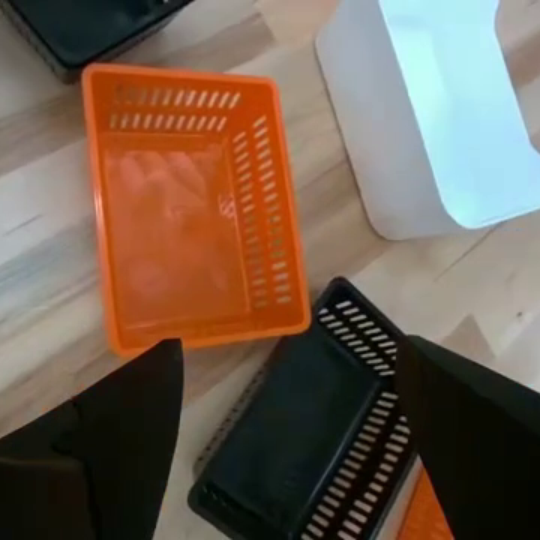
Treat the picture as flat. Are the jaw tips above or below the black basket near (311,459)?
Above.
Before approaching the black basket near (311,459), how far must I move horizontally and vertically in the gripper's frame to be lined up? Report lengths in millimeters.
35 millimeters right, 178 millimeters down.
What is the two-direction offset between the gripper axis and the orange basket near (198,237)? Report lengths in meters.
0.042 meters left, 0.032 meters down.
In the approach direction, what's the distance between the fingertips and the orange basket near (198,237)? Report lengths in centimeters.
21.6 centimeters.
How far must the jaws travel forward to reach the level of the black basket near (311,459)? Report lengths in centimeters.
17.4 centimeters.
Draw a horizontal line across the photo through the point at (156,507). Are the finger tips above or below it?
Above.
